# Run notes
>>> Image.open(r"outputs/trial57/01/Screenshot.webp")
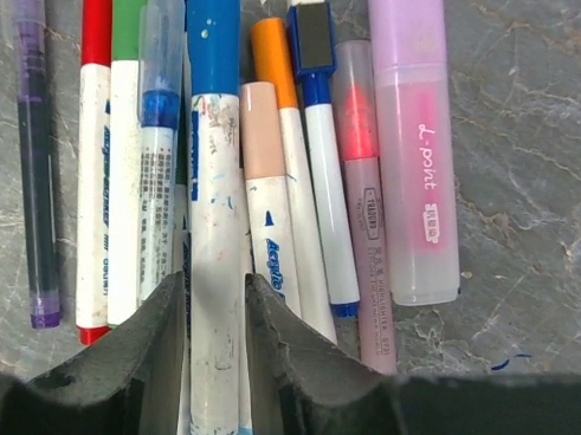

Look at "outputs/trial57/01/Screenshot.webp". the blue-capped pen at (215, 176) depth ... 151 mm
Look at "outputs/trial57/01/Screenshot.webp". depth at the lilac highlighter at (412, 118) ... 170 mm
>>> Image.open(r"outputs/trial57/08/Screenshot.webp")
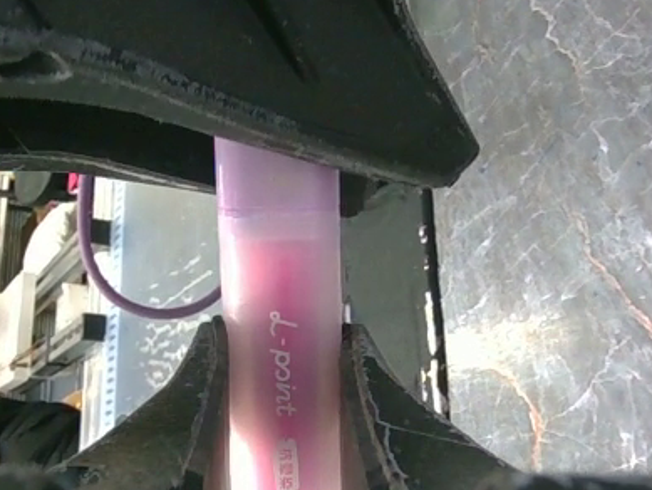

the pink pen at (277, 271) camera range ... 131 mm
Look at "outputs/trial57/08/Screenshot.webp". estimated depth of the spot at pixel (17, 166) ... 143 mm
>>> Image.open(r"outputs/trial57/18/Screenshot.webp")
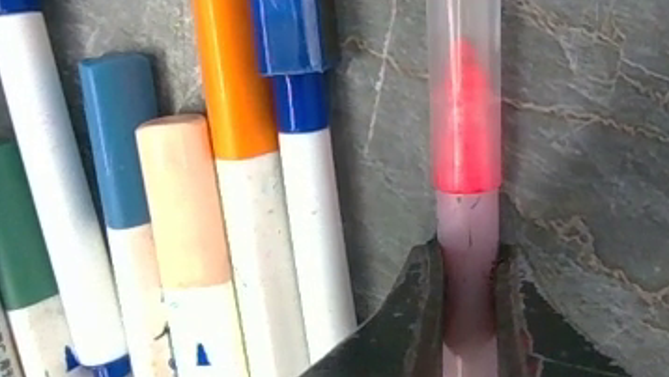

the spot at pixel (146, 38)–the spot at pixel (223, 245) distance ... 40 mm
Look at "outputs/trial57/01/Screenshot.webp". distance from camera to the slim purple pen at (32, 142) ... 160 mm
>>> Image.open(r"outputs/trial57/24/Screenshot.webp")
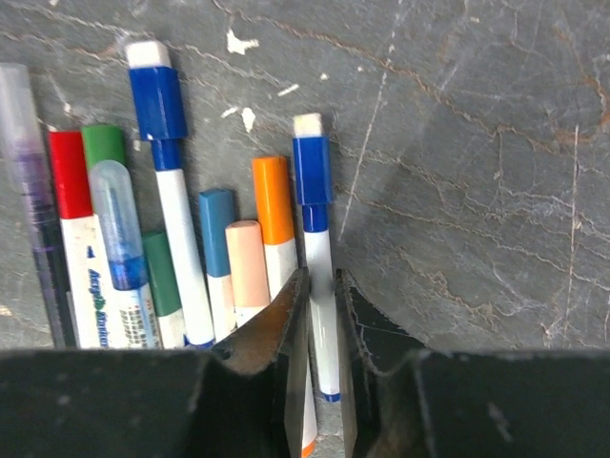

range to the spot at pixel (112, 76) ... 148 mm
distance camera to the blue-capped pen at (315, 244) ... 145 mm
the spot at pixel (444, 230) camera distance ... 152 mm
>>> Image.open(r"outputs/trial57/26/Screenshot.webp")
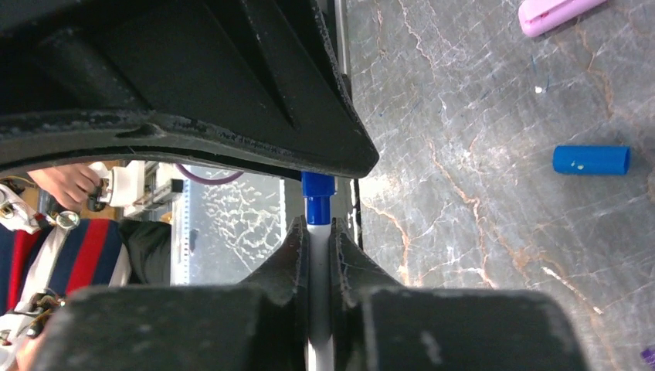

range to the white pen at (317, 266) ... 94 mm
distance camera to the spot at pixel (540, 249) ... 200 mm
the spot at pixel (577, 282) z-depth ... 185 mm
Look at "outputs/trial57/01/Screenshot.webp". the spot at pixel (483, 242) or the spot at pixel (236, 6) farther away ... the spot at pixel (483, 242)
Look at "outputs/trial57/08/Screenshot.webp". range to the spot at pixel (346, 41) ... 123 mm
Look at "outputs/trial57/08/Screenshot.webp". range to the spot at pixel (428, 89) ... 133 mm
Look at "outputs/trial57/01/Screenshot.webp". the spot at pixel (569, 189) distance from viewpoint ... 196 mm
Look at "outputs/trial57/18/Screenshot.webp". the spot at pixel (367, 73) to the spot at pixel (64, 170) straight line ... 57 mm
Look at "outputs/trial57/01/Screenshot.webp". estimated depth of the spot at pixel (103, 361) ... 79 mm
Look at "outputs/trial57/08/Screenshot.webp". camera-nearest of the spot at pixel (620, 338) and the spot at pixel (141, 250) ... the spot at pixel (620, 338)
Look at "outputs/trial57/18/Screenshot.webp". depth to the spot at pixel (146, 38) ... 155 mm
